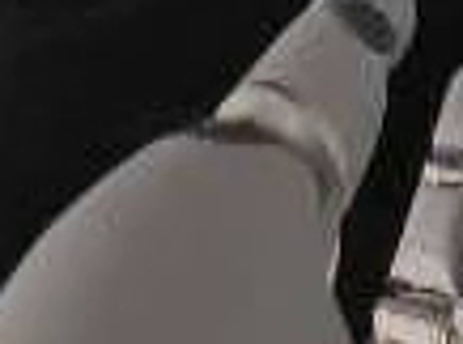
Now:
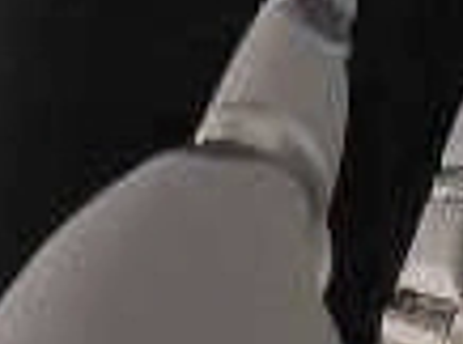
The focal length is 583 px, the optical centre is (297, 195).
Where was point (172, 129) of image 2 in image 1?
hidden
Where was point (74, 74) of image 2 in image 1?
[40, 148]
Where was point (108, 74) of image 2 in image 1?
[74, 154]
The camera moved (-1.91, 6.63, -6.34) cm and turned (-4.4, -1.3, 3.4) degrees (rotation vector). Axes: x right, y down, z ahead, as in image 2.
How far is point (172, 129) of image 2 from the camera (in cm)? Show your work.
In image 1: hidden, so can't triangulate
Depth: about 85.3 cm
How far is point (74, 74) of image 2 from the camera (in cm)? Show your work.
In image 1: (40, 148)
Lens distortion: too large to triangulate
Depth: about 101.0 cm
